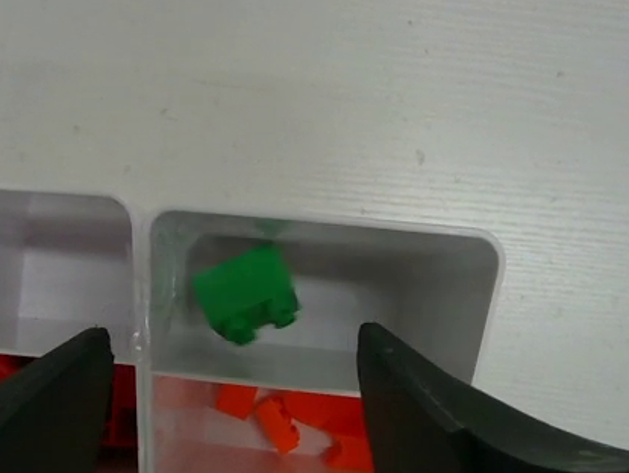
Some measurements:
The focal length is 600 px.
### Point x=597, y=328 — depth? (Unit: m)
about 0.292m

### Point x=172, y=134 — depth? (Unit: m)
about 0.293m

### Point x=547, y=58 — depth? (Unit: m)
about 0.303m

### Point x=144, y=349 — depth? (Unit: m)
about 0.169m

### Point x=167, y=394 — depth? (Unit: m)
about 0.194m

